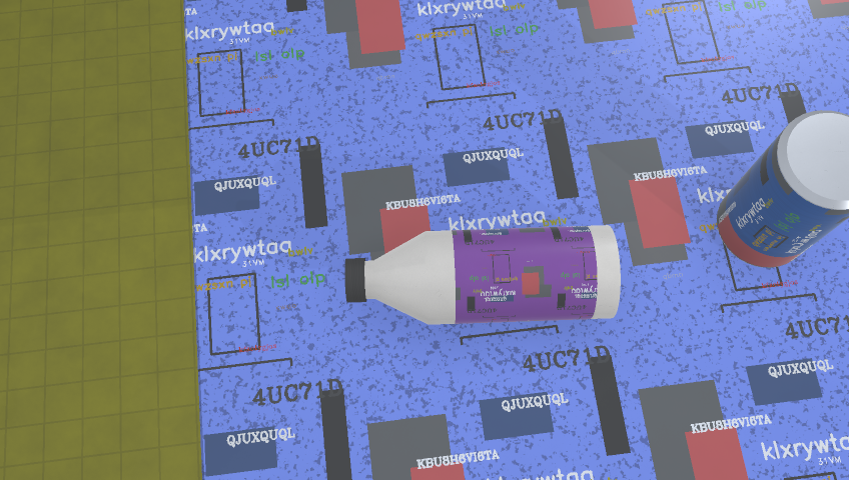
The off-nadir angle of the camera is 20 degrees.
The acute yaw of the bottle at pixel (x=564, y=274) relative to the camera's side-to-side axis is 2 degrees.
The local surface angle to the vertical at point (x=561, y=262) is 86 degrees.
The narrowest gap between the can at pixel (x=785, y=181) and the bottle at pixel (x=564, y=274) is 4 inches.
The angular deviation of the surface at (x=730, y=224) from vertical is 0 degrees.
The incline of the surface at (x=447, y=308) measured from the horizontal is 58 degrees.
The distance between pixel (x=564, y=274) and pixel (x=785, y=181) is 6 inches.
